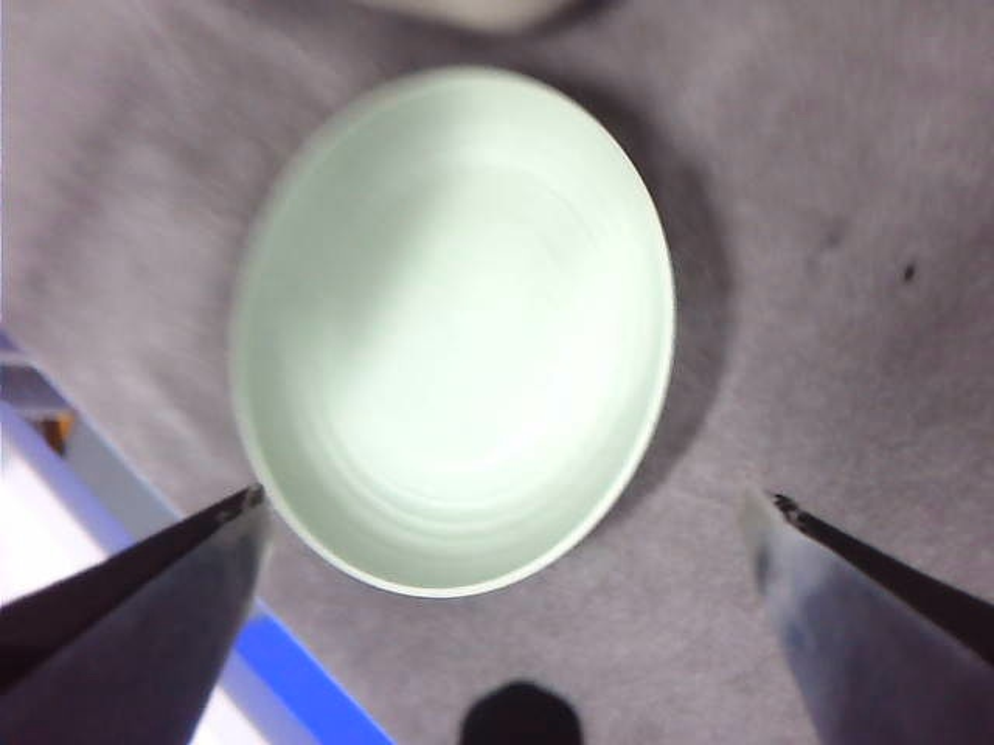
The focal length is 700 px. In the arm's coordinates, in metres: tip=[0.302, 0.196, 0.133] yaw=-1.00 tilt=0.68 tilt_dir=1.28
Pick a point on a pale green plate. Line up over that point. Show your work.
Pale green plate: at (454, 325)
Going straight down, the gripper lands at: (671, 485)
Error right in the image ~ -0.087 m
Error up in the image ~ 0.063 m
Image right, in the arm's axes = (cos(yaw), sin(yaw)) = (cos(-1.00), sin(-1.00)) = (0.540, -0.841)
Image up, in the arm's axes = (-sin(yaw), cos(yaw)) = (0.841, 0.540)
Move = error right * image right + error up * image up = -0.087 * (0.540, -0.841) + 0.063 * (0.841, 0.540) = (0.006, 0.107) m
Goal = tip + move = (0.302, 0.196) + (0.006, 0.107) = (0.308, 0.303) m
Distance to move = sqrt(0.006**2 + 0.107**2) = 0.107 m
Lined up already (within 0.02 m)? 0.107 >= 0.02, so no
